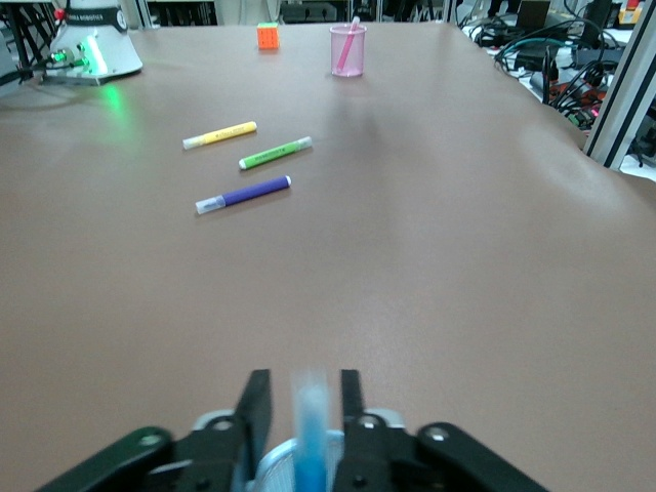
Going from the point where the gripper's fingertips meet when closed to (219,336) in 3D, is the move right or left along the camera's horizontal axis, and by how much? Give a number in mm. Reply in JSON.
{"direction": "left", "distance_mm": 86}

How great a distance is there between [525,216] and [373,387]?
0.314 metres

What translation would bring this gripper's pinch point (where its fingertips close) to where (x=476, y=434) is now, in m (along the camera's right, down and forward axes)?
(0.114, 0.072, 0.114)

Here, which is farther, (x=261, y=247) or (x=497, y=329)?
(x=261, y=247)

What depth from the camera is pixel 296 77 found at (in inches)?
38.33

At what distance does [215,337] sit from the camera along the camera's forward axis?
0.347m

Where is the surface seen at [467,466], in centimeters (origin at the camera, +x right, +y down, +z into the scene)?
(3.3, 5.3, 9.5)

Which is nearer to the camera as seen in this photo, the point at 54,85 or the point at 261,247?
the point at 261,247

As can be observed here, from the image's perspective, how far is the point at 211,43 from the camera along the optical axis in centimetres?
129.5

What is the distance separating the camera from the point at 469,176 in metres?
0.569

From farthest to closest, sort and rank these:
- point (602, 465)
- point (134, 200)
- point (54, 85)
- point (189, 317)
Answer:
point (54, 85), point (134, 200), point (189, 317), point (602, 465)

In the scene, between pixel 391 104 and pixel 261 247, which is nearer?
pixel 261 247

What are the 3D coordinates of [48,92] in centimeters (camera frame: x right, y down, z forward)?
(-64.7, -35.6, 90.2)

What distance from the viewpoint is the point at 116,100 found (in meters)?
0.853

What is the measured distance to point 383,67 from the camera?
41.09 inches

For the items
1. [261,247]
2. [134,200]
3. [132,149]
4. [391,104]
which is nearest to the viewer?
[261,247]

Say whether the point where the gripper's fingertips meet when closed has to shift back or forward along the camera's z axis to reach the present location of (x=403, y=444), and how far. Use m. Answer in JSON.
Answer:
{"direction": "back", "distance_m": 0.050}

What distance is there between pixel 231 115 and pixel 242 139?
127mm

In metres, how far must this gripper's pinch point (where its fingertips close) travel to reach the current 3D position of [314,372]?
0.160

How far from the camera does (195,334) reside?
350mm

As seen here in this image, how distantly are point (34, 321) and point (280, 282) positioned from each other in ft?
0.751

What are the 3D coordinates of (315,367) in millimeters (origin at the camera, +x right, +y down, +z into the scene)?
(-12, 98, 323)

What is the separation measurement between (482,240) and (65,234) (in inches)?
19.35

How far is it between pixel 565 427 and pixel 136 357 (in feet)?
1.102

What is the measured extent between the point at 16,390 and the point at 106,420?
8.5 cm

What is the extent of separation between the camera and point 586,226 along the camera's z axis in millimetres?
472

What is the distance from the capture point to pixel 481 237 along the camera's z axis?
0.457 meters
